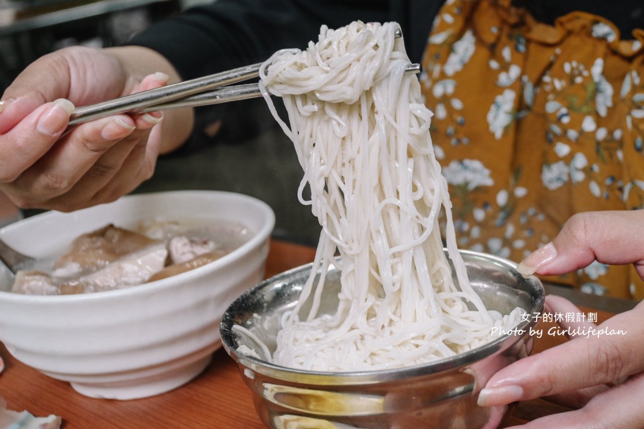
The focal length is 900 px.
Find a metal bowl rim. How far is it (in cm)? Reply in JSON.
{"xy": [397, 371], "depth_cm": 31.5}
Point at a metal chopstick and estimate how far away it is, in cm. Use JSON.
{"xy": [228, 96], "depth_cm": 37.9}
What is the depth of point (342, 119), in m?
0.392
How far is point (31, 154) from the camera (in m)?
0.419
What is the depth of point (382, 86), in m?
0.384
